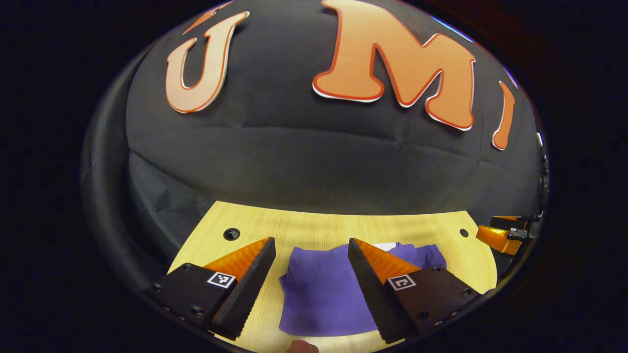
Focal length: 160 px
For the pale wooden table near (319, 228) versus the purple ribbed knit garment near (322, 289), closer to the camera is the purple ribbed knit garment.
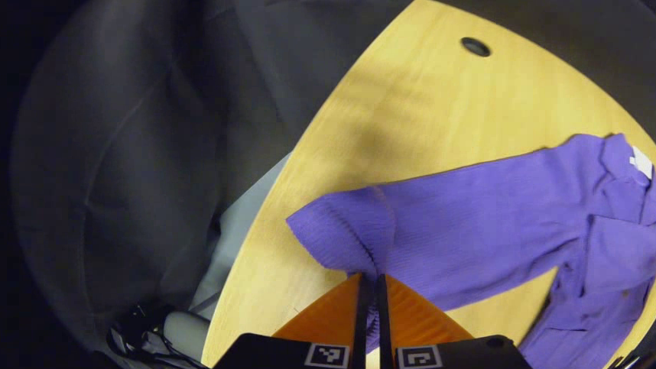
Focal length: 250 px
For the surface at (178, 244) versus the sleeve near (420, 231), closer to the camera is the sleeve near (420, 231).
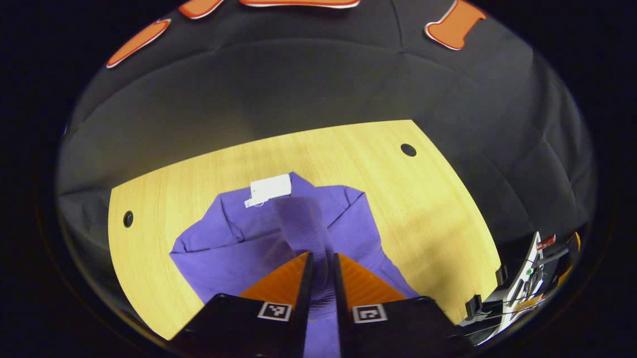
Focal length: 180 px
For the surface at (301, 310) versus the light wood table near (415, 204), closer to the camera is the surface at (301, 310).
